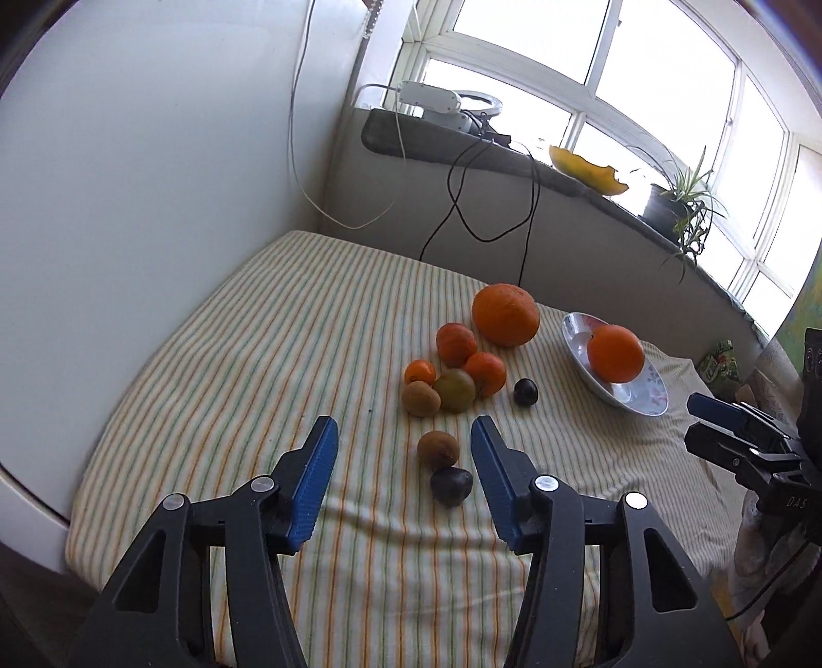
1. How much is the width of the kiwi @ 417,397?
~29 mm
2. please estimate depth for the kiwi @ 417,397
~213 mm
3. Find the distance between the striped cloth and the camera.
~266 mm
